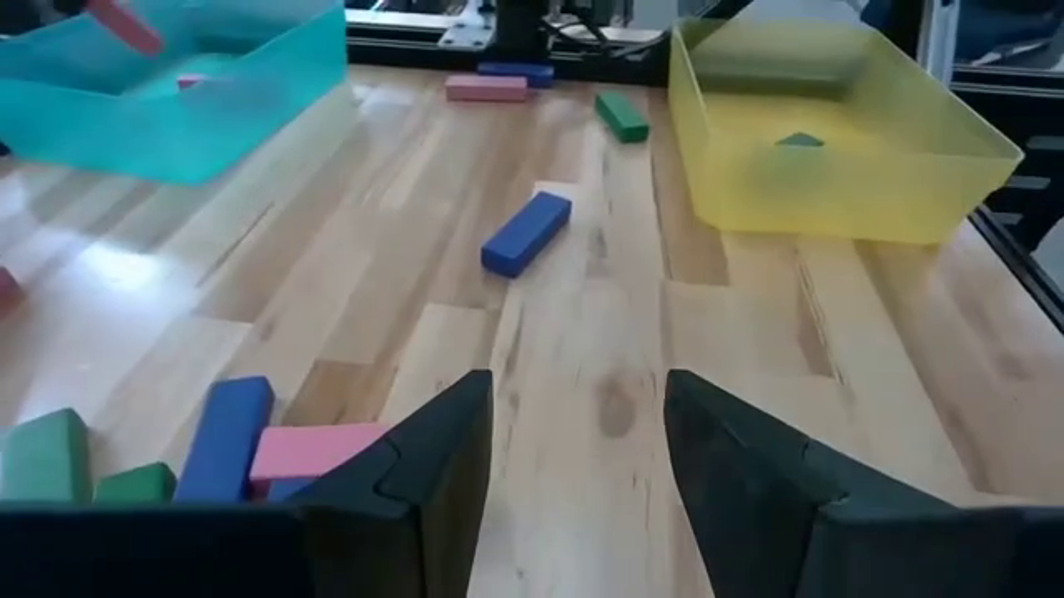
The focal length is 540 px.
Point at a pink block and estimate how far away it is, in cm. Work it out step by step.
Pixel: (471, 88)
Opposite edges: (446, 88), (527, 88)
Size in the image = 527 - 446 = 81 px
Physical size ~ 7.6 cm
Distance = focal length * physical size / size in the image = 540 * 7.6 / 81 = 50.7 cm
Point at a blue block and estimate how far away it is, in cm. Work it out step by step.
Pixel: (522, 238)
Opposite edges: (512, 219), (541, 248)
Size in the image = sqrt((541 - 512)**2 + (248 - 219)**2) = 41 px
Physical size ~ 2.7 cm
Distance = focal length * physical size / size in the image = 540 * 2.7 / 41 = 35.6 cm
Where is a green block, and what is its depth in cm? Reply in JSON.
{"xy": [629, 127], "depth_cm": 45.0}
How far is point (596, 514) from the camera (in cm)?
21.8
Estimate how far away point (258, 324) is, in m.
0.289
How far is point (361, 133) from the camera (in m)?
0.454
